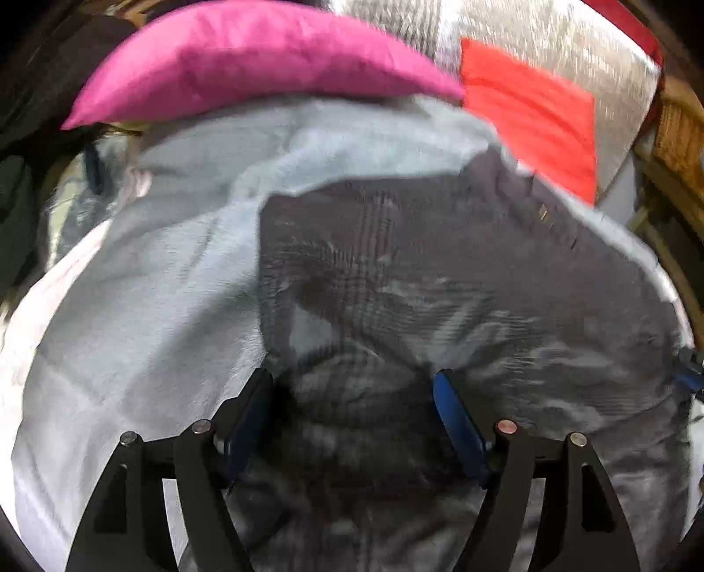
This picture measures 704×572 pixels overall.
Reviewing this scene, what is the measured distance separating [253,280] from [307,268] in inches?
2.26

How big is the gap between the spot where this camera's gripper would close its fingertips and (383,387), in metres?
0.02

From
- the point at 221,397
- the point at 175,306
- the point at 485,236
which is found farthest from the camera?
the point at 485,236

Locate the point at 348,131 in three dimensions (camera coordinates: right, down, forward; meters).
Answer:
(-0.003, -0.192, 0.263)

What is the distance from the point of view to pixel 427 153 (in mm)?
275

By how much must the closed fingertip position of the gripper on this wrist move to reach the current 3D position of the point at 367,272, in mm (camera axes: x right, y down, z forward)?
(10, -51, 28)

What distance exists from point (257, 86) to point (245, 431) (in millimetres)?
288

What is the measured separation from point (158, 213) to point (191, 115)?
5.10 inches

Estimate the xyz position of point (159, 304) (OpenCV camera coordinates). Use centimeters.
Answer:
(-15.0, 0.4, 17.3)

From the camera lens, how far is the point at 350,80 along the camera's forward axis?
205 mm

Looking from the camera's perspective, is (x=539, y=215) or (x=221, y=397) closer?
(x=221, y=397)

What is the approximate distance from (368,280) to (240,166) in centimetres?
23.3

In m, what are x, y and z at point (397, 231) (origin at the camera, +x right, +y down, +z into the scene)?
(0.034, -0.050, 0.192)

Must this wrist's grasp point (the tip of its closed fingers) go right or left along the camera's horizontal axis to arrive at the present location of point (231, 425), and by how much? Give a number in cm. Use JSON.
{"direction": "left", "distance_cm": 3.6}

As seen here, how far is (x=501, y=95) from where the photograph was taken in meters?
0.40

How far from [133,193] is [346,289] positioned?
0.34 meters

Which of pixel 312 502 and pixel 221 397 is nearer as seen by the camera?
pixel 312 502

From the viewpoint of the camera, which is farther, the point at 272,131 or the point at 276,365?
the point at 272,131

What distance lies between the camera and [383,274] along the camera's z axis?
6.26 inches

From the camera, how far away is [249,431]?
3.04 inches

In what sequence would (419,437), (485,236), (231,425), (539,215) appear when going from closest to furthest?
(231,425) < (419,437) < (485,236) < (539,215)

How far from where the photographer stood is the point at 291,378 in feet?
0.39

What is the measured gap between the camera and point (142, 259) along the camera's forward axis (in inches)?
8.00

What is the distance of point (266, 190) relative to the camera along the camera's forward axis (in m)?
0.26

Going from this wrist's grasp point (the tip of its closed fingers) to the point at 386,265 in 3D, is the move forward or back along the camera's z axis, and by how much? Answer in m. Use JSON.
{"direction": "forward", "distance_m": 0.034}

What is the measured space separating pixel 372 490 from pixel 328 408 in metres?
0.04

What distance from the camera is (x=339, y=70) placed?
189 mm
